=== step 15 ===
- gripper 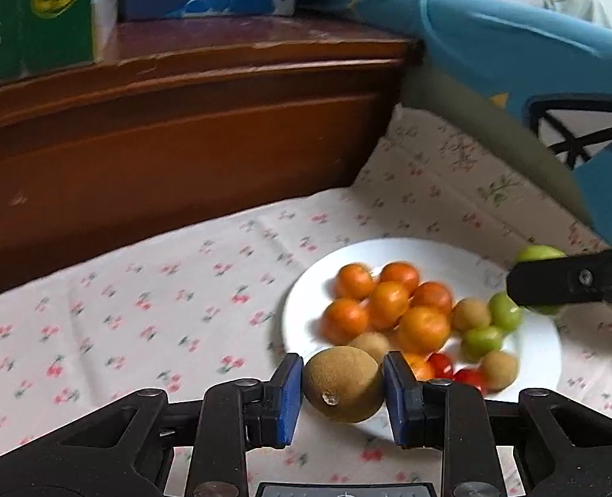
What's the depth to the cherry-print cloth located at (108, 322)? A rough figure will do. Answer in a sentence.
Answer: Its depth is about 31 cm.
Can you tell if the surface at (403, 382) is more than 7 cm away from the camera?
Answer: yes
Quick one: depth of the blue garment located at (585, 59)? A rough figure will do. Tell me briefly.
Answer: 26 cm from the camera.
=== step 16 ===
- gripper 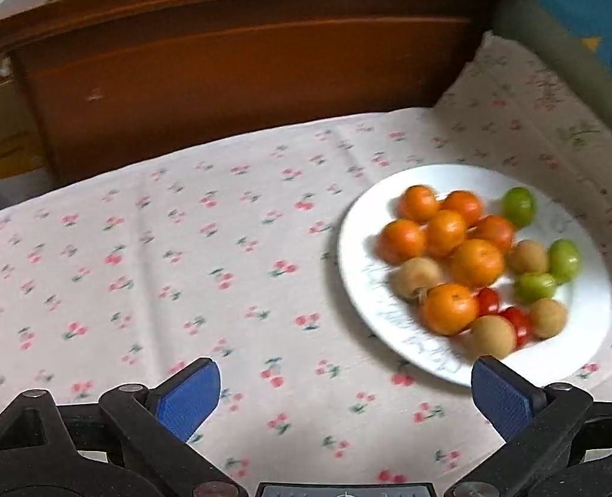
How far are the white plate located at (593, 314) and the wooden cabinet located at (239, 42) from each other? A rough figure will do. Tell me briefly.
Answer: Estimated: 36 cm.
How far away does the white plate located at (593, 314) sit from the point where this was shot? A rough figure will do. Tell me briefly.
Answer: Somewhere near 26 cm.
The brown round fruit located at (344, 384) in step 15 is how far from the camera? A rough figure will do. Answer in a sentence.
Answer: The brown round fruit located at (344, 384) in step 15 sits about 14 cm away.
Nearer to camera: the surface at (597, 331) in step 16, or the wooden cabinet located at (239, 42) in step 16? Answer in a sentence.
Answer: The surface at (597, 331) in step 16 is closer.
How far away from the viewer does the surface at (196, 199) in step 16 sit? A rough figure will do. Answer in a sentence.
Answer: I'd estimate 35 cm.
